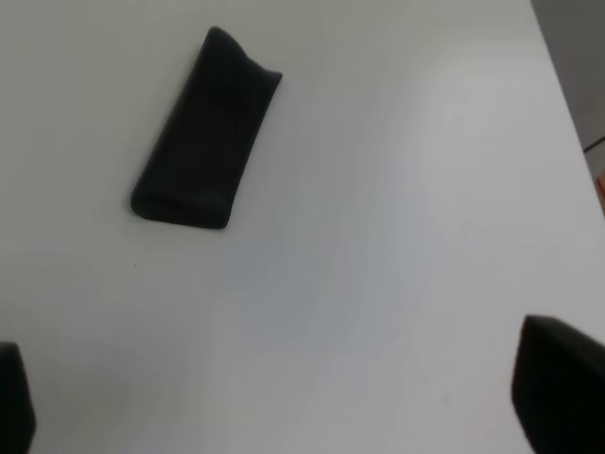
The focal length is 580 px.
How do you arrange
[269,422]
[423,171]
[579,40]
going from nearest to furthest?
[269,422], [423,171], [579,40]

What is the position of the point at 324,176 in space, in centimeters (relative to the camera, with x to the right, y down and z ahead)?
(1.3, -4.9, 45.2)

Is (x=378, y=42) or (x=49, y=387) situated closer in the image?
(x=49, y=387)

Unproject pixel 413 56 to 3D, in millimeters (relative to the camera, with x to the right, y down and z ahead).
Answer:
(92, -159, 507)

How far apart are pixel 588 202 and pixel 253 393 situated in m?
0.291

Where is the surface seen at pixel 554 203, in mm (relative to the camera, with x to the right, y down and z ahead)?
(189, -27, 449)

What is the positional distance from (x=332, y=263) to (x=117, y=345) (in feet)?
0.519

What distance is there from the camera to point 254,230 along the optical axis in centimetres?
43.1

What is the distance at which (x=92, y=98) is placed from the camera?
0.474m

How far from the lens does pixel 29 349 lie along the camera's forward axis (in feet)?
1.278

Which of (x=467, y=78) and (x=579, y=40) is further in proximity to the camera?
(x=579, y=40)

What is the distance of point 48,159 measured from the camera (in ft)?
1.473

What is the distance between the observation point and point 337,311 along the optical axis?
40.8 centimetres

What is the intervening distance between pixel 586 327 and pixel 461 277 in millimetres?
91

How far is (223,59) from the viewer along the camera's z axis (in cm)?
47.1

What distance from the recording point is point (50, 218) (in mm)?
429

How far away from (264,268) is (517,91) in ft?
0.873

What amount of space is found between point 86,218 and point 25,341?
96 millimetres

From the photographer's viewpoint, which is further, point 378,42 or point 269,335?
point 378,42

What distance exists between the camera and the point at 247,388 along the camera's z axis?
0.385 meters

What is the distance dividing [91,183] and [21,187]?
0.166 ft

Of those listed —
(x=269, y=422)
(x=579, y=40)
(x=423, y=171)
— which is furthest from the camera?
(x=579, y=40)

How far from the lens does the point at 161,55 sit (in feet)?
1.628
